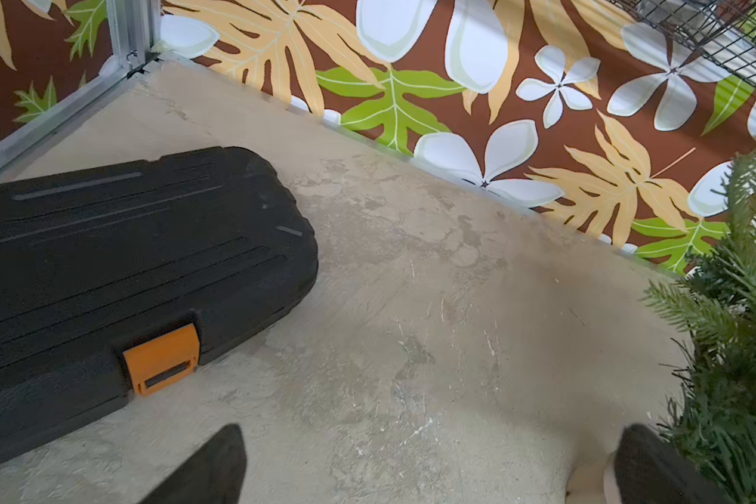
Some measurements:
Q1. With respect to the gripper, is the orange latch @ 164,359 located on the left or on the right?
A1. left

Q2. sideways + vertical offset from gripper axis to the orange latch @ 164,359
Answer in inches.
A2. left by 6.4 in; down by 3.5 in

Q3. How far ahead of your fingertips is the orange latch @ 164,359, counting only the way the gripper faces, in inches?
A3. around 4.6 in

